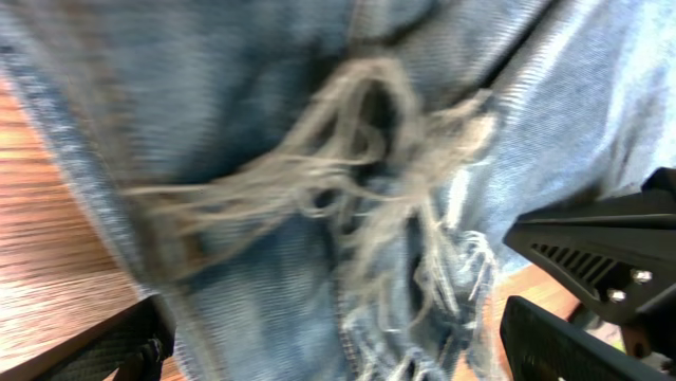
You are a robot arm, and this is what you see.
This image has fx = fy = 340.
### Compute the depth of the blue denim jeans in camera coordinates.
approx. 11.2cm

